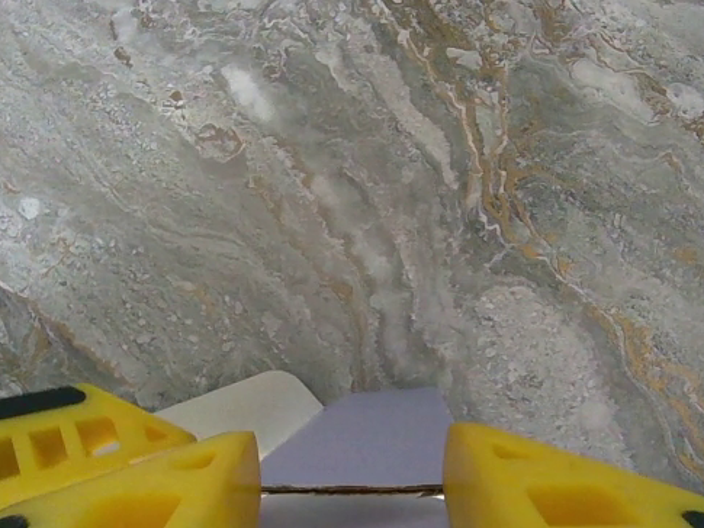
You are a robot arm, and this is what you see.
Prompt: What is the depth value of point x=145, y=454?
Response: about 0.158 m

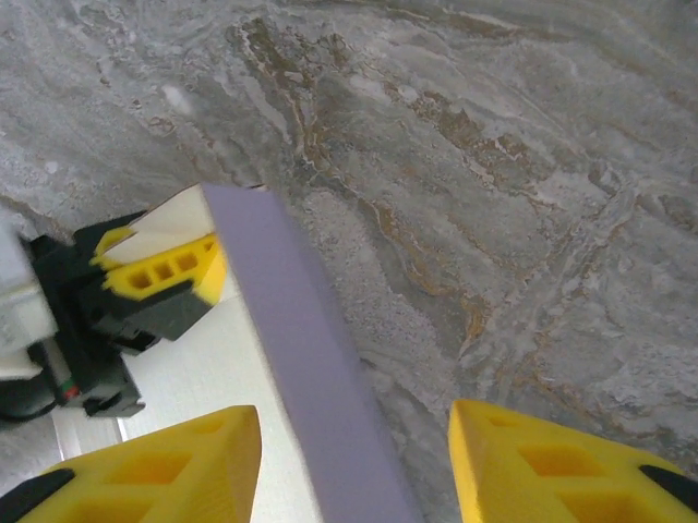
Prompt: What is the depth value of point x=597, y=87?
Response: about 0.338 m

